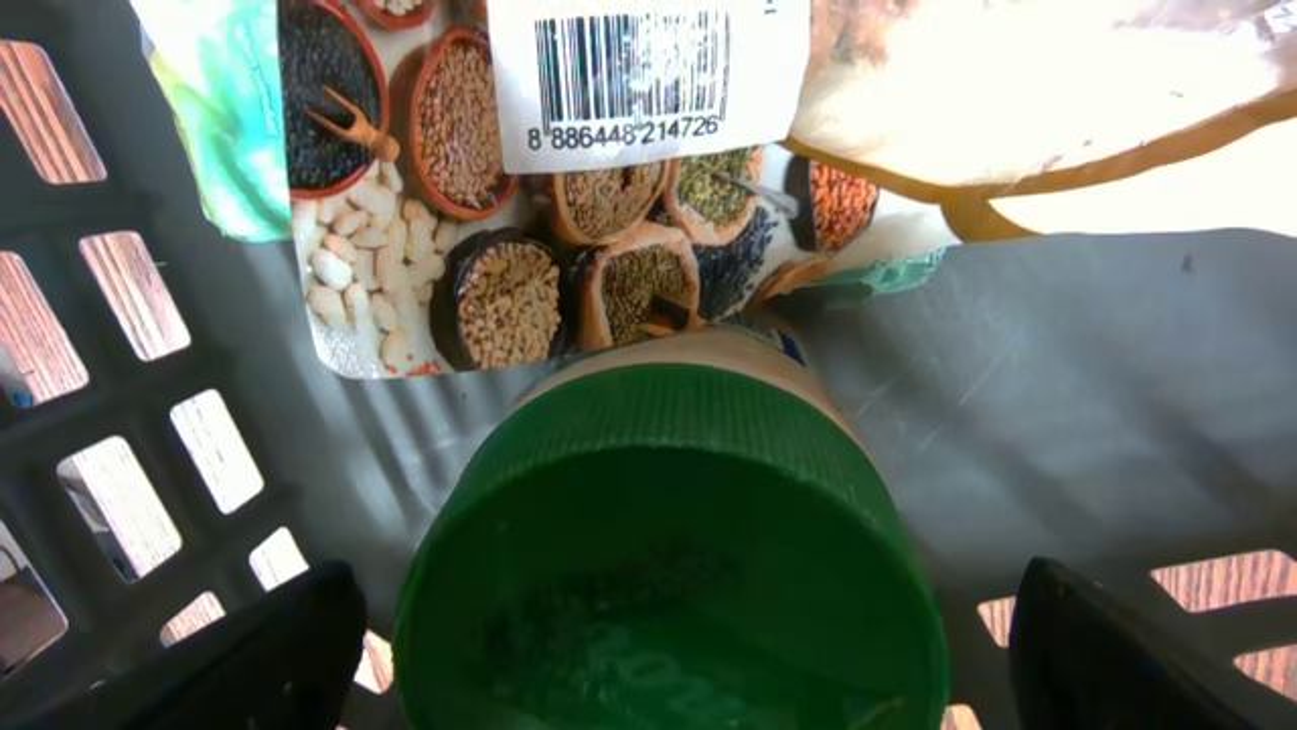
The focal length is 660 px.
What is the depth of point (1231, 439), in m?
0.147
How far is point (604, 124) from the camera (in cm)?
8.2
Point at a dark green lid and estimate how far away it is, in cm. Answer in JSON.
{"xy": [663, 580], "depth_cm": 7.3}
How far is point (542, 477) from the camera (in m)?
0.068
